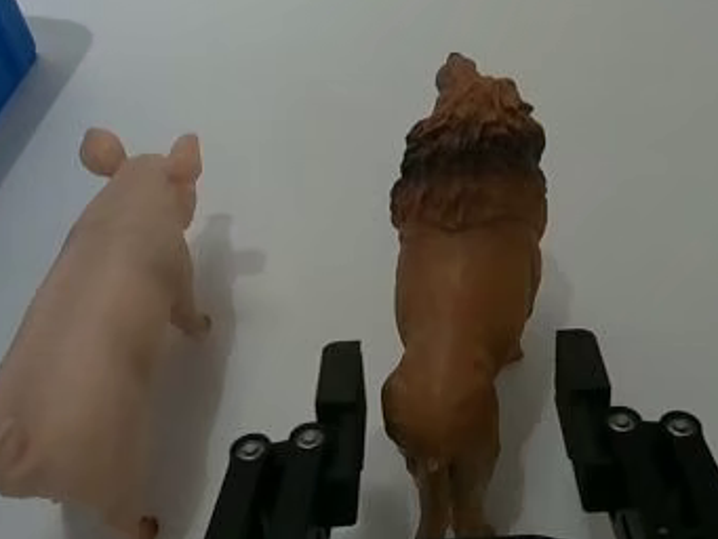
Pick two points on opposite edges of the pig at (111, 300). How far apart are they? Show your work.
True span ≈ 8.3 cm
Edges: (60, 501), (149, 154)
Span in the image = √((149 − 60)² + (501 − 154)²) = 358 px
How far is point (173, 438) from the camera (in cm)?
19.7
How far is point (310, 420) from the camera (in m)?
0.200
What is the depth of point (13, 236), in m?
0.242
